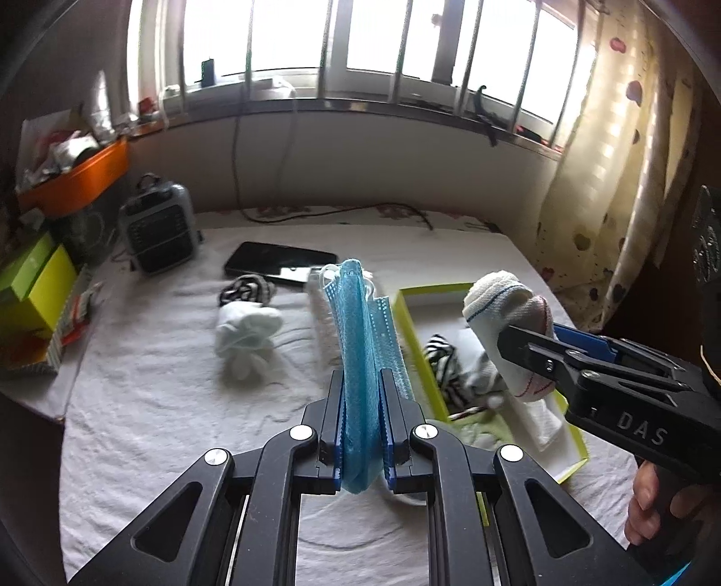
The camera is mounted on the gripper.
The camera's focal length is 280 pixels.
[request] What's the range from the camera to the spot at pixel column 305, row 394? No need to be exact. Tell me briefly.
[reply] About 0.27 m from the camera.
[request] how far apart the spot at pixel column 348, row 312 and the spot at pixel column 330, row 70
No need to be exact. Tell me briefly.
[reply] Approximately 0.58 m.
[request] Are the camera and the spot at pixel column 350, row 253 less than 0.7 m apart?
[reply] Yep
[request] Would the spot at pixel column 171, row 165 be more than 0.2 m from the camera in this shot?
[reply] Yep
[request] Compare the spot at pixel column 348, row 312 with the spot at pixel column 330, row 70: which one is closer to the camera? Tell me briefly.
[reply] Should be the spot at pixel column 348, row 312.
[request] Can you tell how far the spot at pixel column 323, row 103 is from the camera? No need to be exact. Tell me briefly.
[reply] Depth: 0.41 m.
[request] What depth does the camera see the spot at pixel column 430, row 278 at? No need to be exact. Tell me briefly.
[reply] Somewhere near 0.41 m.
